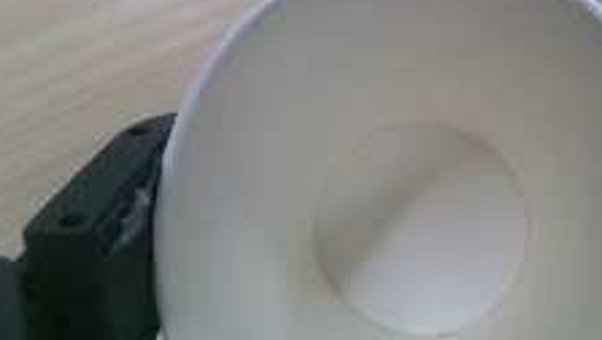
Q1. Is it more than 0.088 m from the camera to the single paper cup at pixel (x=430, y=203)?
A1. yes

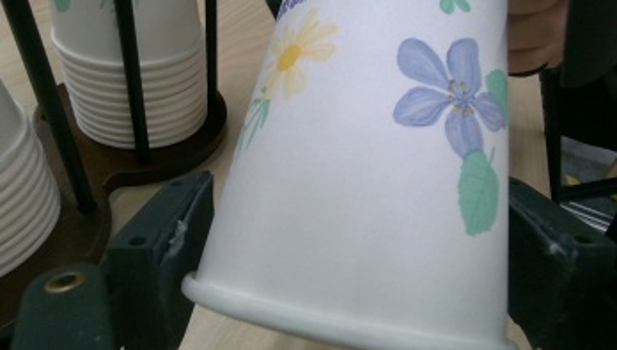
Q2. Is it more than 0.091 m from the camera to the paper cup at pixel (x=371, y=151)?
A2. no

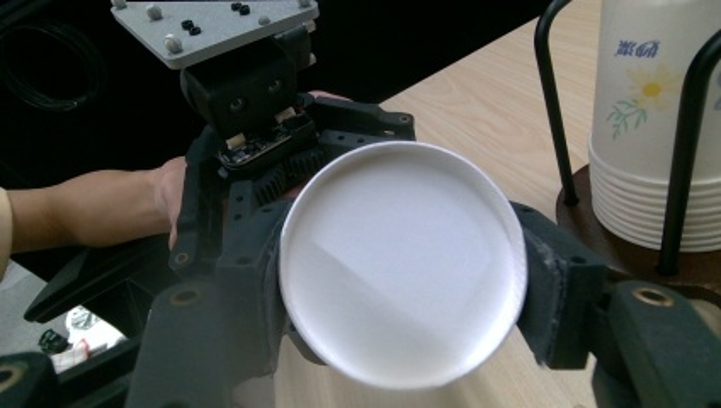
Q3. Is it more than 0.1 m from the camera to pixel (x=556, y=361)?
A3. no

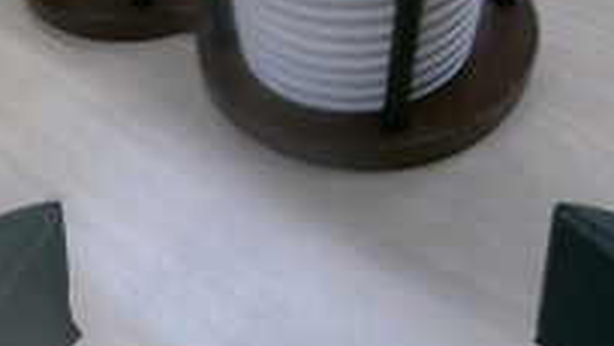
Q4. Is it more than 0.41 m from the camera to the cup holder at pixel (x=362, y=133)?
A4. no

